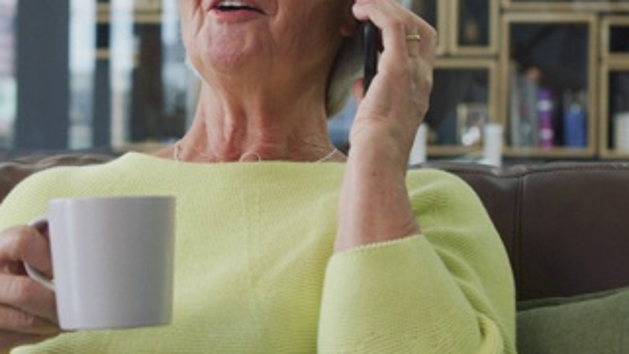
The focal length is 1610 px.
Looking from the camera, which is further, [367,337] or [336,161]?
[336,161]

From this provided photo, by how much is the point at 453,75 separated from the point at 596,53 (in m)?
0.42

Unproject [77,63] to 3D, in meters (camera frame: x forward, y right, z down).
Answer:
(4.75, -0.71, -0.34)

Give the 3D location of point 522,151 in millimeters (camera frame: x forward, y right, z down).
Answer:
(4737, 606, -75)

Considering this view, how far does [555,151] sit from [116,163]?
126 inches

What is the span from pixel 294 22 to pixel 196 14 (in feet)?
0.35

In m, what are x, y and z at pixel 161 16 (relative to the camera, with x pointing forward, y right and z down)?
(4.82, -0.46, -0.48)

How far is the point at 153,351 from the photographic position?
1416 mm

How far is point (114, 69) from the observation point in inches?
188

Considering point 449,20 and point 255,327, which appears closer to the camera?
point 255,327

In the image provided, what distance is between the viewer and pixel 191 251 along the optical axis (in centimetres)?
151

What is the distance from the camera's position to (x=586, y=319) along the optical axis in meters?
1.50

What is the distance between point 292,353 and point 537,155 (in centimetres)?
339

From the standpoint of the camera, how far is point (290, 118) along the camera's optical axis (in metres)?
1.74

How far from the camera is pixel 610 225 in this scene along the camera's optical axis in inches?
68.2

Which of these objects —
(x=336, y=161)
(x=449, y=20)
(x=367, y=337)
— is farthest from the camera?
(x=449, y=20)

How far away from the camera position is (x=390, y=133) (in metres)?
1.45

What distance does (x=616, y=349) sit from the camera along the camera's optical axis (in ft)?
4.78

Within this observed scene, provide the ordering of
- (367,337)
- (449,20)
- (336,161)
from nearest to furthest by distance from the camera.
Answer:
(367,337), (336,161), (449,20)

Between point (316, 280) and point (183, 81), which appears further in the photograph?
point (183, 81)

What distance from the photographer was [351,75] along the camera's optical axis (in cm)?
180

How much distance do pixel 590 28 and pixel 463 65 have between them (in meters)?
0.38

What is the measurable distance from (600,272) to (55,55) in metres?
3.26
